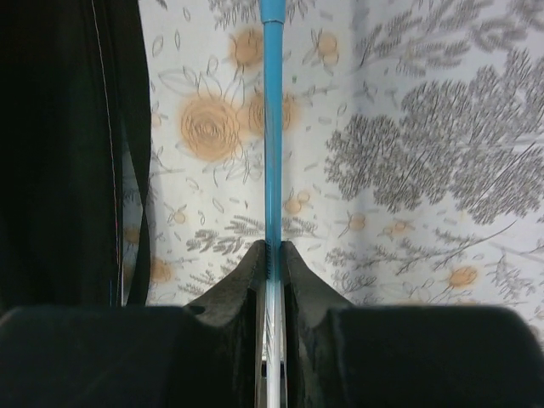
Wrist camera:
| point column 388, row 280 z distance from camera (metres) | 0.261 |
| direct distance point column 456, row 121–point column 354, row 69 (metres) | 0.068 |
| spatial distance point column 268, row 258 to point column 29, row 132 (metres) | 0.170 |
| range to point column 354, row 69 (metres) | 0.190 |
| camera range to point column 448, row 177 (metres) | 0.213 |
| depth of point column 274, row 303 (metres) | 0.146 |
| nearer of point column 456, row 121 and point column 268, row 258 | point column 268, row 258 |
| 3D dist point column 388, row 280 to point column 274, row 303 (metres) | 0.146 |
